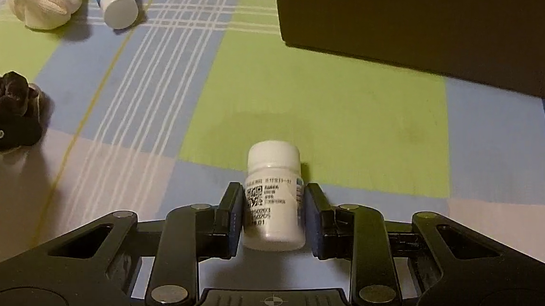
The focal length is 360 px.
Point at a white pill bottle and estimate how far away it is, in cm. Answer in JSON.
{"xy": [272, 184], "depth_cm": 13.4}
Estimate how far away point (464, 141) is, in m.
0.180
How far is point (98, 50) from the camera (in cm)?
24.5
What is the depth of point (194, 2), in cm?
26.2
